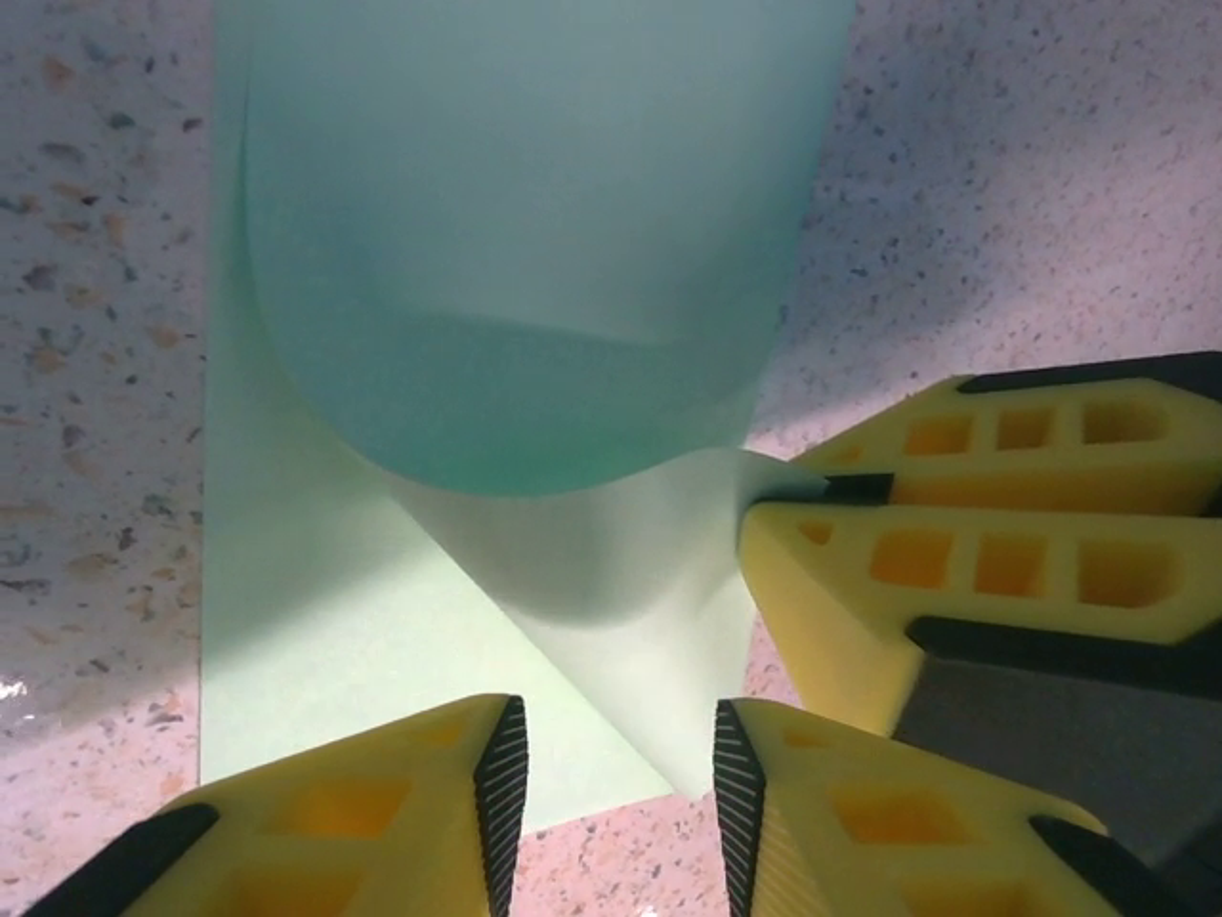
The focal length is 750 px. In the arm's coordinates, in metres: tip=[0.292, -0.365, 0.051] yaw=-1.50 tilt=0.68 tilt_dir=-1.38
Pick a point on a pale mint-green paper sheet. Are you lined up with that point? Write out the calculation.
Pale mint-green paper sheet: pixel (413, 287)
Spot straight below the gripper: (475, 597)
Gap right in the picture ≈ -0.005 m
Gap up in the picture ≈ 0.051 m
Picture right, in the arm's axes = (cos(yaw), sin(yaw)) = (cos(-1.50), sin(-1.50)) = (0.071, -0.997)
Picture up, in the arm's axes = (-sin(yaw), cos(yaw)) = (0.997, 0.071)
Move = gap right * picture right + gap up * picture up = -0.005 * (0.071, -0.997) + 0.051 * (0.997, 0.071) = (0.050, 0.009) m
Target = tip + move = (0.292, -0.365) + (0.050, 0.009) = (0.342, -0.356) m
Length of the move = sqrt(0.050^2 + 0.009^2) = 0.051 m
Lined up (within 0.02 m)? 0.051 >= 0.02, so no
